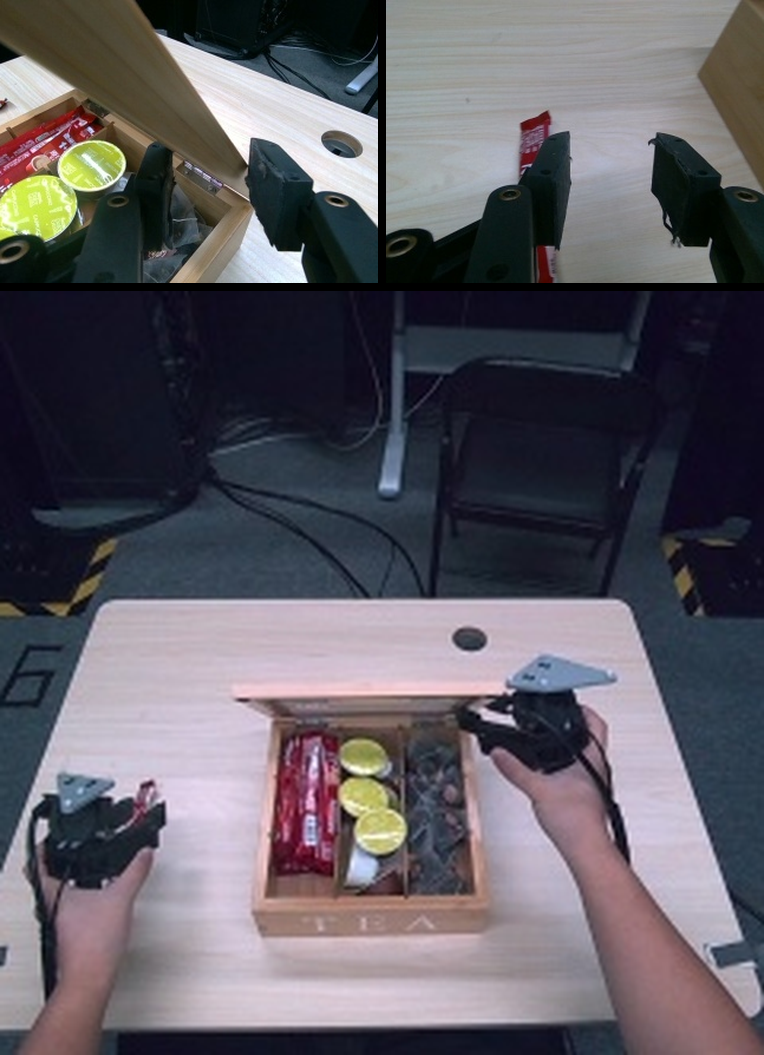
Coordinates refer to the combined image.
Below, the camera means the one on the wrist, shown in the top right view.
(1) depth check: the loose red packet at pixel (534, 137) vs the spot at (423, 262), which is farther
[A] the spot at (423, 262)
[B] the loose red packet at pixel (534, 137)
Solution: [B]
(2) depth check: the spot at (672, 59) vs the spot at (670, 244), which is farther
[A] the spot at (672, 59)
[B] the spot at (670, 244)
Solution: [A]
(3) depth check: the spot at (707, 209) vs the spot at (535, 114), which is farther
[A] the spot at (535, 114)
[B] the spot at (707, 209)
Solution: [A]
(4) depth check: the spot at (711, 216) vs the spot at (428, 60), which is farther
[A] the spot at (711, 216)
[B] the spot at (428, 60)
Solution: [B]
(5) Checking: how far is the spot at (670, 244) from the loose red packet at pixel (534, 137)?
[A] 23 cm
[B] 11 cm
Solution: [B]
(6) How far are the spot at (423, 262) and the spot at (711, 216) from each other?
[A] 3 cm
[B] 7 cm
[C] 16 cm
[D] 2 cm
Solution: [B]
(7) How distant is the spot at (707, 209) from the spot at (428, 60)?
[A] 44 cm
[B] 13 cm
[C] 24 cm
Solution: [C]
